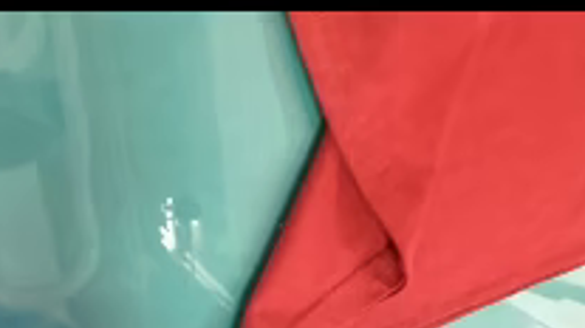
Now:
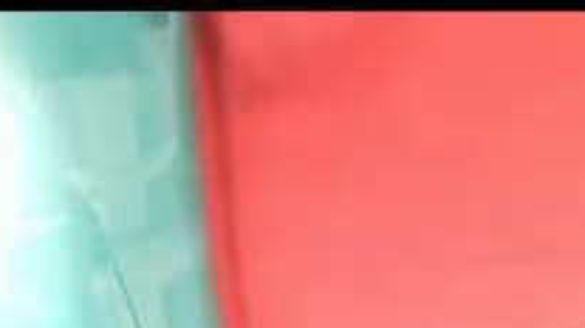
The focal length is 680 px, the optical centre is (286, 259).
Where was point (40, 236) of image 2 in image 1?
out of view
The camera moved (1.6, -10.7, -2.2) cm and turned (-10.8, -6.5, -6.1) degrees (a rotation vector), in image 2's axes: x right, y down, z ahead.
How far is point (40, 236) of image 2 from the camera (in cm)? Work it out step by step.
Match in image 1: out of view, so can't triangulate
Depth ≈ 25.7 cm
